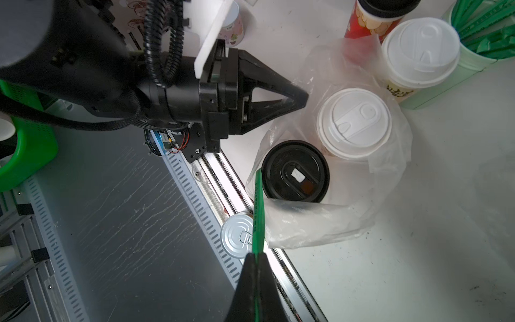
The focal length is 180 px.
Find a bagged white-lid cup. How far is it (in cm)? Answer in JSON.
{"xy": [355, 119], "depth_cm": 22.6}
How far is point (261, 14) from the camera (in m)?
0.473
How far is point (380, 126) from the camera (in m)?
0.221
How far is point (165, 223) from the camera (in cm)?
42.8
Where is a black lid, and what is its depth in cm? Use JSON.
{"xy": [294, 168], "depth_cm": 23.3}
